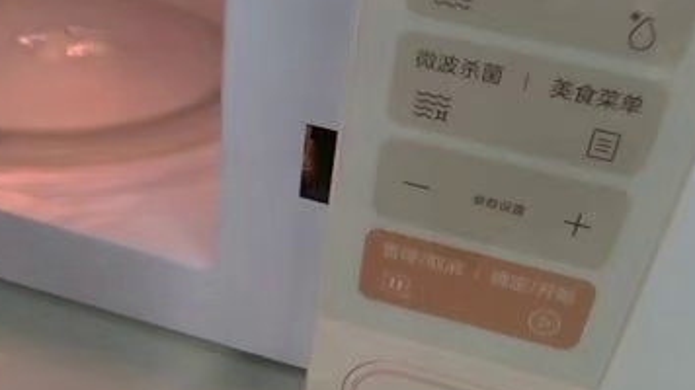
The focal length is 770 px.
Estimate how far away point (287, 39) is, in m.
0.177
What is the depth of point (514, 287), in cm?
19.4
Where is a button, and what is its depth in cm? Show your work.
Pixel: (487, 201)
Endpoints: (377, 176), (617, 232)
Size in pixels = sqrt((617 - 377)^2 + (232 - 176)^2) = 246 px
True size: about 5.8 cm
Depth = focal length * true size / size in pixels = 770 * 5.8 / 246 = 18.2 cm
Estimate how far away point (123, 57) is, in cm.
37.6
